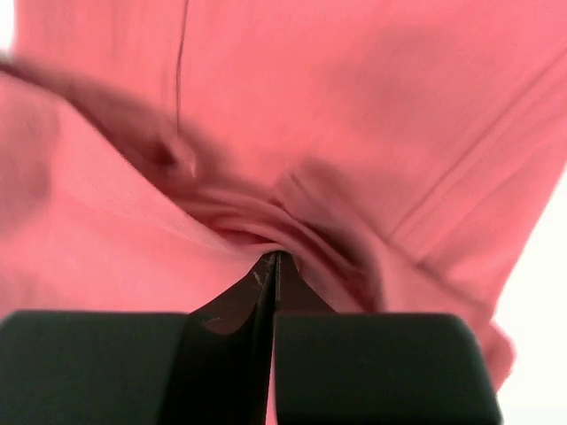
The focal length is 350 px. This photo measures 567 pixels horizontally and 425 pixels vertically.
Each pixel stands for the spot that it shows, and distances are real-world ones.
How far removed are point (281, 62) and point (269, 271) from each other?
0.089 metres

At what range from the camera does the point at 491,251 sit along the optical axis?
16.5cm

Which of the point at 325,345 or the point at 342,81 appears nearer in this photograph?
the point at 325,345

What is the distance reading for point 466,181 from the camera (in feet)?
0.521

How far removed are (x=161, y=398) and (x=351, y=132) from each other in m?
0.139

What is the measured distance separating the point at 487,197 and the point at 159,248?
15.4 centimetres

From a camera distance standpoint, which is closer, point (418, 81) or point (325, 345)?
point (325, 345)

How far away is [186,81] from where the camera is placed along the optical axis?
14.8 cm

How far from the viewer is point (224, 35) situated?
5.64 inches

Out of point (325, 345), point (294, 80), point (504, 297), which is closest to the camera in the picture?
point (325, 345)

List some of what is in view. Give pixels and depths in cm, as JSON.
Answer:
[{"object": "salmon-red cloth t-shirt", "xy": [354, 106], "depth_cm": 15.1}]

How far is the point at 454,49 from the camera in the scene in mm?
145

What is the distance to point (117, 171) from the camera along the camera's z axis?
0.483 feet

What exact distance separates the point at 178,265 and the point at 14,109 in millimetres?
94

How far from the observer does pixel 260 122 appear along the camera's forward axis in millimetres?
153

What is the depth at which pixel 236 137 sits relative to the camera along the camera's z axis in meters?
0.154

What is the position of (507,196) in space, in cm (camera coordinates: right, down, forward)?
(10.1, -0.6, 16.1)

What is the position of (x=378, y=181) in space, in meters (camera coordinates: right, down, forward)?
(0.039, -0.013, 0.157)
